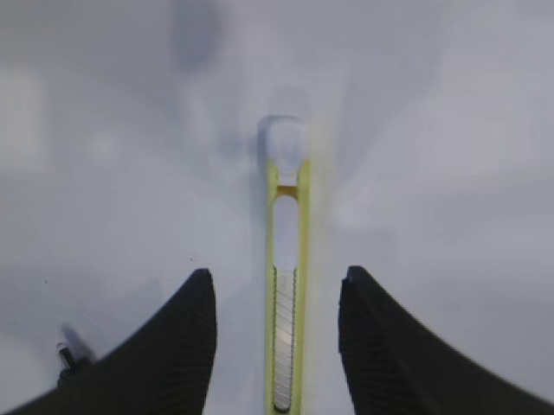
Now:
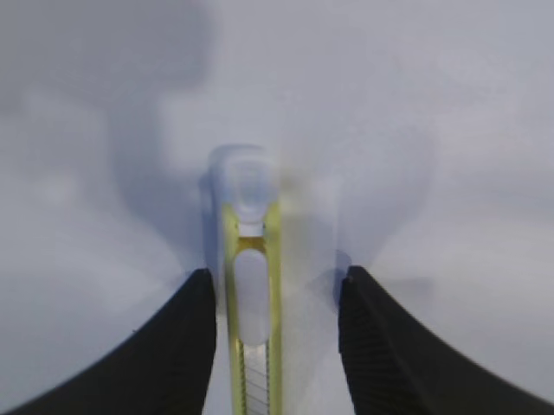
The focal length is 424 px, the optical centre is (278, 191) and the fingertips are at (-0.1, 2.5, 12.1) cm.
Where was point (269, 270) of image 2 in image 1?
[300, 215]
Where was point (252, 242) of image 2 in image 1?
[288, 190]
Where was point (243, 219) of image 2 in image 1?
[282, 171]
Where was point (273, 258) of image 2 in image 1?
[303, 207]
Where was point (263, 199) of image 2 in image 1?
[298, 155]
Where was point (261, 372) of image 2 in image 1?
[289, 296]
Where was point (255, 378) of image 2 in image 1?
[284, 301]
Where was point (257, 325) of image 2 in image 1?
[288, 256]
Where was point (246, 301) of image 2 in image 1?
[280, 236]
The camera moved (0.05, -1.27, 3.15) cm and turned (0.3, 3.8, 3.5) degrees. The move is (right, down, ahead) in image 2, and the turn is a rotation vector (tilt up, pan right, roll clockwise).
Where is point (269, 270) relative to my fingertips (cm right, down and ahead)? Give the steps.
Match in image 1: (300, 215)
Lens distortion: small
Without the rotation = (300, 215) rotated by (-0.3, -3.8, -3.5) degrees = (273, 217)
Disparity in y = 217 - 270 = -53 px
Pixels from centre = 217 - 191 = 26 px
Depth = (focal length × move down - pixels from centre × move ahead) / disparity = (424 × (-1.27) - 26 × 3.15) / (-53) = (-538.48 - 81.9) / (-53) = -620.38 / (-53) = 11.7 cm
Right of the camera = (x - centre x) × depth / focal length = (269 - 278) × 11.7 / 424 = -0.2 cm
Down from the camera = (y - centre y) × depth / focal length = (270 - 191) × 11.7 / 424 = 2.2 cm
Offset = (right, down, depth) - fingertips = (-0.2, 2.2, 11.7) - (-0.1, 2.5, 12.1) = (-0.1, -0.3, -0.4) cm
Would the fingertips close on that exact spot? yes
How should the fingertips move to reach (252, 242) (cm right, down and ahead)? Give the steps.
Match in image 1: (288, 190)
Lens distortion: small
Without the rotation = (288, 190) rotated by (-0.3, -3.8, -3.5) degrees = (260, 192)
Disparity in y = 192 - 242 = -50 px
Pixels from centre = 192 - 191 = 1 px
Depth = (focal length × move down - pixels from centre × move ahead) / disparity = (424 × (-1.27) - 1 × 3.15) / (-50) = (-538.48 - 3.15) / (-50) = -541.63 / (-50) = 10.8 cm
Right of the camera = (x - centre x) × depth / focal length = (252 - 278) × 10.8 / 424 = -0.7 cm
Down from the camera = (y - centre y) × depth / focal length = (242 - 191) × 10.8 / 424 = 1.3 cm
Offset = (right, down, depth) - fingertips = (-0.7, 1.3, 10.8) - (-0.1, 2.5, 12.1) = (-0.6, -1.2, -1.3) cm
Would the fingertips close on that exact spot? maybe
